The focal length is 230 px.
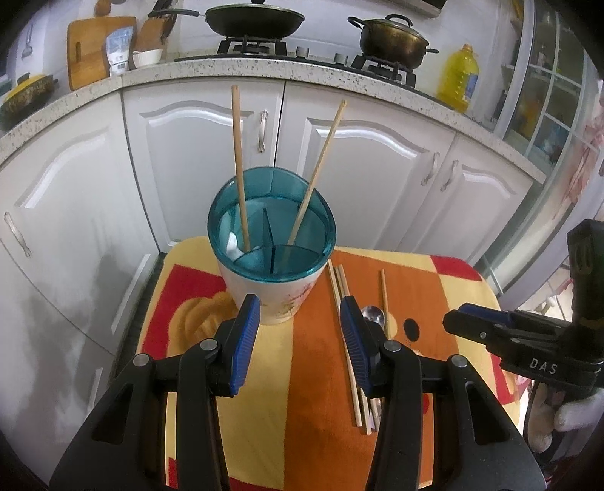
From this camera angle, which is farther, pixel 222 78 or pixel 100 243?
pixel 100 243

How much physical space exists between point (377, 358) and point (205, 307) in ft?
0.815

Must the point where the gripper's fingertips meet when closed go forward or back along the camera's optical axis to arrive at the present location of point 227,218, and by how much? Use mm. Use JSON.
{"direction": "forward", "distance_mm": 96}

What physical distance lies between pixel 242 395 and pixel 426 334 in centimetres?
25.9

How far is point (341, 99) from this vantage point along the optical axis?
0.432 metres

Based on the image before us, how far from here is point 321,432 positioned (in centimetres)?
18.7

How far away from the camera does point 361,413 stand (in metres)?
0.205

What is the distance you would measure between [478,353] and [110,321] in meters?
0.912

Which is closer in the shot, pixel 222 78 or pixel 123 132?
pixel 222 78

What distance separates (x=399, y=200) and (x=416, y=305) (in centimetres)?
39.3

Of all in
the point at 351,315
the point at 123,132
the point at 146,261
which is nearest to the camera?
the point at 351,315

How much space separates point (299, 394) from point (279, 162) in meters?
0.512

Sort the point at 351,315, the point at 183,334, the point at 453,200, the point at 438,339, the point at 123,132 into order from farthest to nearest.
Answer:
the point at 453,200, the point at 123,132, the point at 438,339, the point at 183,334, the point at 351,315

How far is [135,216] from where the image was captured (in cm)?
63.5

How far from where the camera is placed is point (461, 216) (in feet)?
2.095

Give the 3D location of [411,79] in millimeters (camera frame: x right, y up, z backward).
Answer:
(394, 586, -585)

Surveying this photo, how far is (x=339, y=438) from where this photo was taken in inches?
7.19

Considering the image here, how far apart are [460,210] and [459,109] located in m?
0.513

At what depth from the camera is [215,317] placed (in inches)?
10.40

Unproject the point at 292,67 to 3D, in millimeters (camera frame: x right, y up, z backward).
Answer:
(-12, 362, -367)

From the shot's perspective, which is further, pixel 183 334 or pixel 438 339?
pixel 438 339

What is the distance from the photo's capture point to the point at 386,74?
0.557 metres

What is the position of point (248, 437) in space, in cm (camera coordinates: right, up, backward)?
(-5.1, -19.3, -17.4)

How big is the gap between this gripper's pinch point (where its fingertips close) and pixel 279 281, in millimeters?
54

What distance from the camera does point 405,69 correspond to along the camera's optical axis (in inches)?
20.55

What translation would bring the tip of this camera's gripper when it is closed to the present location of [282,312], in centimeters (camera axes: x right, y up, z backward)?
(-1.7, -3.5, -11.1)

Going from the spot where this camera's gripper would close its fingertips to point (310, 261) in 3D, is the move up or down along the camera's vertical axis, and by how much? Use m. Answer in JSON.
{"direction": "up", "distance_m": 0.022}
